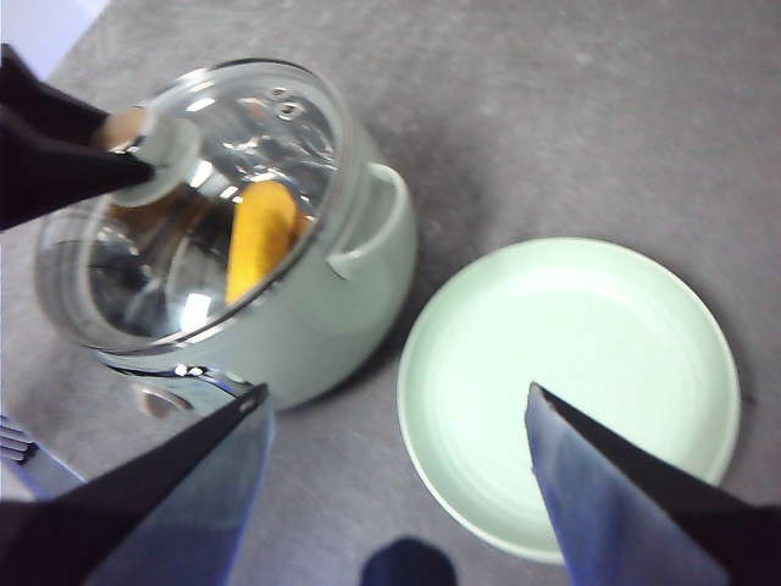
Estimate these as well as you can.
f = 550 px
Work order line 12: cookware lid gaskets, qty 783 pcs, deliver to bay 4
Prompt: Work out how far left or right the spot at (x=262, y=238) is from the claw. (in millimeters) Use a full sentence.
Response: The lateral move that lines the hand up with the spot at (x=262, y=238) is 101 millimeters to the left.

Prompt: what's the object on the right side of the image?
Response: It's an empty light green plate.

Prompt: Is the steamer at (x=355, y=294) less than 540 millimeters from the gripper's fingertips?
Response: Yes.

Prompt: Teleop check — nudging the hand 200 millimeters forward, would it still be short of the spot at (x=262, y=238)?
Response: Yes.

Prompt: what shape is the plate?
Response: The plate is round.

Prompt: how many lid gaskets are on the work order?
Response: 783 pcs

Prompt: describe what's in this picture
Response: A pale green pot with a clear lid and something yellow showing through it sits on a grey surface beside a light green plate, with dark gripper parts at the edges of the view.

